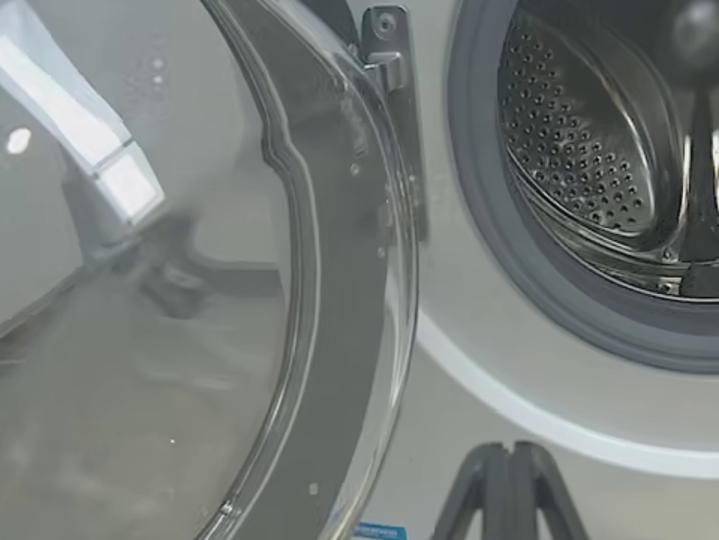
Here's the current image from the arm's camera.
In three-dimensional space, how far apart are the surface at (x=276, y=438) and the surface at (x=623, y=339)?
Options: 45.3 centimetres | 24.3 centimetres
24.3 centimetres
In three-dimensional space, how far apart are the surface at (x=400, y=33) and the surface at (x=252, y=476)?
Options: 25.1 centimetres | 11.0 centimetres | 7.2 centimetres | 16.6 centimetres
25.1 centimetres
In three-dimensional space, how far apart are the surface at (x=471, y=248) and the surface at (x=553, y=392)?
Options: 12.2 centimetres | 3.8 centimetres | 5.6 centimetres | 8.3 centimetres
12.2 centimetres
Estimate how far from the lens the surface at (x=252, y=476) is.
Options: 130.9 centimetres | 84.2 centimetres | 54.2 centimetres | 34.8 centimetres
34.8 centimetres
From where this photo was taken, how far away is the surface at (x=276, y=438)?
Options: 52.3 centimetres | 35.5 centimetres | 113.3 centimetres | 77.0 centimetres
35.5 centimetres
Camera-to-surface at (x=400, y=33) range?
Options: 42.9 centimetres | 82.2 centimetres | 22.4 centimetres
42.9 centimetres
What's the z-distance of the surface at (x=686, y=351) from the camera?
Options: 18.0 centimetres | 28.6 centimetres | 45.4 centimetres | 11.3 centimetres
45.4 centimetres
